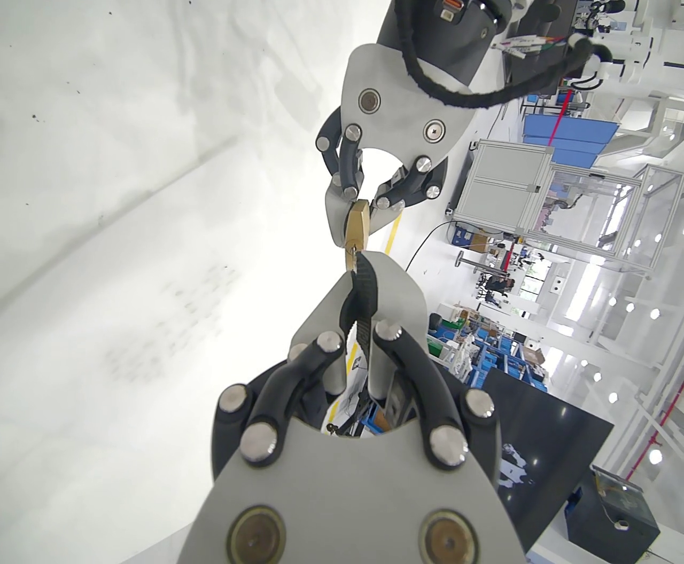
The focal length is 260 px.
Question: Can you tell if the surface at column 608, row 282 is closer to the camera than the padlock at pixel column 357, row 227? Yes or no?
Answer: no

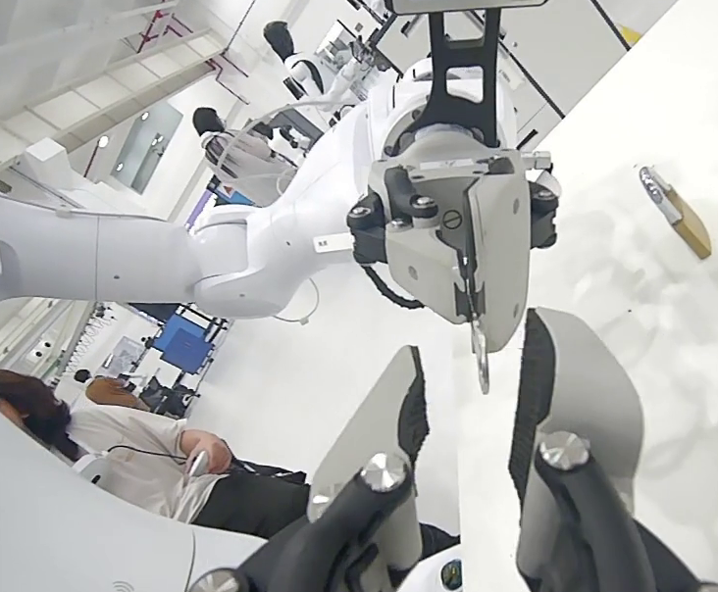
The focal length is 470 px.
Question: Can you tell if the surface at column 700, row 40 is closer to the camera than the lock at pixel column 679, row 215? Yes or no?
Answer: no

